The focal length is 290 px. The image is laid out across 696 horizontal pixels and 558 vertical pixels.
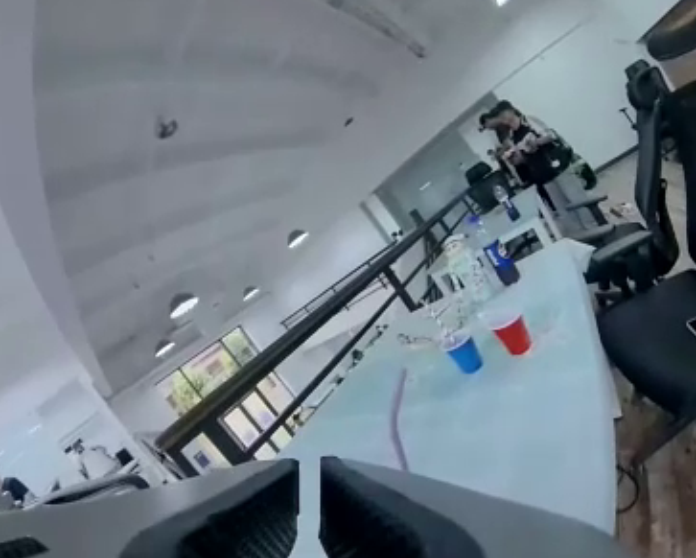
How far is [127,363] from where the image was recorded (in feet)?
15.827

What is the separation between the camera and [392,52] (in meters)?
4.370

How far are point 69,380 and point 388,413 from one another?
18.802ft

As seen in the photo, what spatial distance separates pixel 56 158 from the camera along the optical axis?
198.2cm

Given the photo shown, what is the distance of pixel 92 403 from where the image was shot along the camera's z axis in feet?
11.355

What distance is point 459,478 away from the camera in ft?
1.173

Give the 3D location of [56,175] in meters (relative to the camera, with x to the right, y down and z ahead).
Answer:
(-2.975, -1.202, 2.103)

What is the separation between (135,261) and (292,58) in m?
3.899

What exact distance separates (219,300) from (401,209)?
430.1 cm

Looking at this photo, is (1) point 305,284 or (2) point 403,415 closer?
(2) point 403,415

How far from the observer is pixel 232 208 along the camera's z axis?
5119mm

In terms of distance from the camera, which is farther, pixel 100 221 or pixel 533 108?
pixel 533 108

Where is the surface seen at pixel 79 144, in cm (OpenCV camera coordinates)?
(-263.1, -146.3, 210.4)

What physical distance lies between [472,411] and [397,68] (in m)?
6.148

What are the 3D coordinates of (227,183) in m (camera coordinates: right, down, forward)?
(-1.972, -1.644, 4.507)

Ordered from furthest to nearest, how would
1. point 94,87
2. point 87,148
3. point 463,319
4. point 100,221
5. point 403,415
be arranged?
point 100,221 > point 87,148 > point 94,87 > point 463,319 > point 403,415

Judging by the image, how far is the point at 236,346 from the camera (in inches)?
211.64

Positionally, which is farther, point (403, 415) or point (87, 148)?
point (87, 148)

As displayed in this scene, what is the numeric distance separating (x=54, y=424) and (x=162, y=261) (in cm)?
341.0

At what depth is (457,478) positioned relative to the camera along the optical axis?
0.359 metres

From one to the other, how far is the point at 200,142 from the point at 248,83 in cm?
99.1

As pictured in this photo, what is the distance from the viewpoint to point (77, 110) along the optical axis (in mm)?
1827

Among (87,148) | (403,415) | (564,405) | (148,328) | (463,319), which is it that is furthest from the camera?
(148,328)
